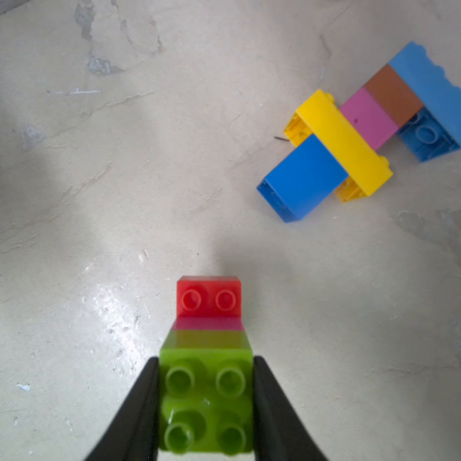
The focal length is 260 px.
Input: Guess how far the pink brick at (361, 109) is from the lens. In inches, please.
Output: About 6.0 in from the camera.
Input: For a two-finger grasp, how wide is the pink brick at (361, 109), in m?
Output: Close to 0.019 m.
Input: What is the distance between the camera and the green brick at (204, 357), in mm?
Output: Estimated at 85 mm.
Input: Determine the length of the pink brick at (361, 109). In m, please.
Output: Looks like 0.031 m.
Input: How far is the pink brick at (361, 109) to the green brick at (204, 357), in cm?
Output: It comes to 15.3 cm.
